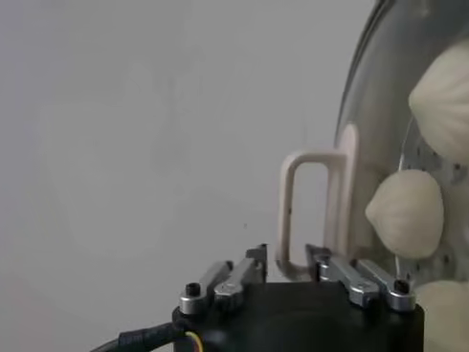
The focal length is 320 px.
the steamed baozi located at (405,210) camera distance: 0.247 meters
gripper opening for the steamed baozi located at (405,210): 0.063 meters
